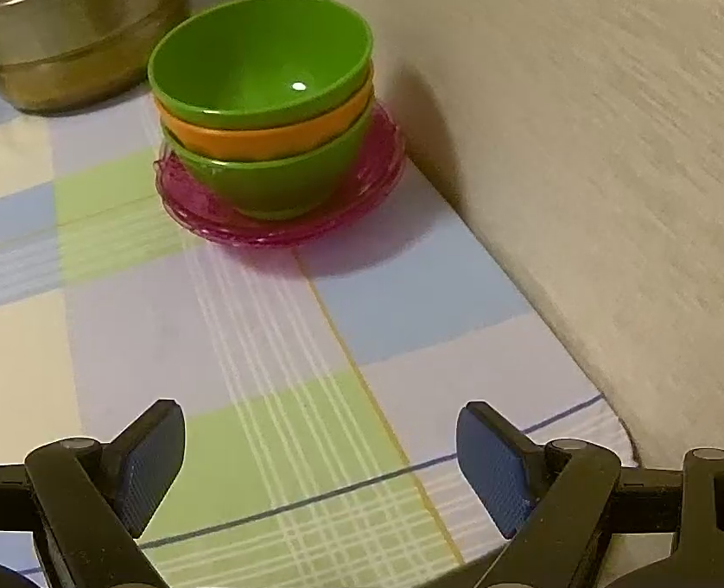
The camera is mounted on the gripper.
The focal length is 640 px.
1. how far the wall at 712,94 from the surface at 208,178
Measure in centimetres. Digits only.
30.4
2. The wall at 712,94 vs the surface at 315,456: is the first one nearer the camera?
yes
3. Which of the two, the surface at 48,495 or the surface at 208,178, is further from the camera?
surface at 208,178
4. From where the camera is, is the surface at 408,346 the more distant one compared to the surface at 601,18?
yes
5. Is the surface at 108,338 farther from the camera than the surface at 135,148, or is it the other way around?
surface at 135,148
